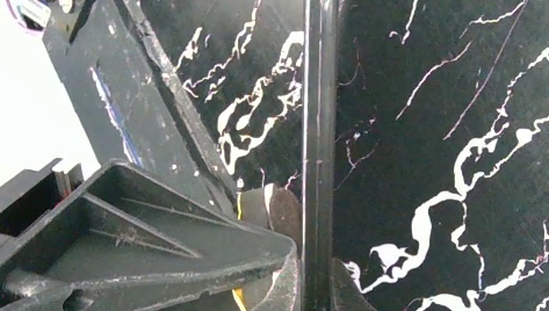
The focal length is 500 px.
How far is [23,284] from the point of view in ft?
0.488

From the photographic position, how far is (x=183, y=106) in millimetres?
417

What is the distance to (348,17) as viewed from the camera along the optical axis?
287 mm

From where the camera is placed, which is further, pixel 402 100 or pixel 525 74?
pixel 402 100

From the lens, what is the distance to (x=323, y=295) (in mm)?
103

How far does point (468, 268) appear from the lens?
239mm

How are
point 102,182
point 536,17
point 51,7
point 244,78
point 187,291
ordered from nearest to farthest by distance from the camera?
point 187,291, point 102,182, point 536,17, point 244,78, point 51,7

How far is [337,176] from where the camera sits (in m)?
0.297

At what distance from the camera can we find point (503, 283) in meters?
0.227

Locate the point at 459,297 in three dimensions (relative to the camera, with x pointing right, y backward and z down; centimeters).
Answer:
(9.4, -24.4, 7.2)

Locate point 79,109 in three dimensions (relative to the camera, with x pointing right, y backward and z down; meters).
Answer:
(-0.191, -0.524, -0.044)

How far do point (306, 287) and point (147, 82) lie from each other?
366 mm

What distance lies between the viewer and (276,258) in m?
0.185

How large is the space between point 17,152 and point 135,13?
306 millimetres

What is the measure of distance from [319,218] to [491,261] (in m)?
0.176

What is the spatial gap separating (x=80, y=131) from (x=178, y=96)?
0.155 m

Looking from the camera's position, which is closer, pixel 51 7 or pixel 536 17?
pixel 536 17

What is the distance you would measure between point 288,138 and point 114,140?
219 millimetres

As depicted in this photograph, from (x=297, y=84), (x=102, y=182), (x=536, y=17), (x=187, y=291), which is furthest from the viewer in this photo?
(x=297, y=84)

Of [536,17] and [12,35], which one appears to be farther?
[12,35]

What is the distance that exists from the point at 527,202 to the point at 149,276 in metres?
0.166

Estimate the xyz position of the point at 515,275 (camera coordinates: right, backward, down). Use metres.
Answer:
(0.113, -0.222, 0.056)

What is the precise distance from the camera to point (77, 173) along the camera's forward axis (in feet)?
0.657
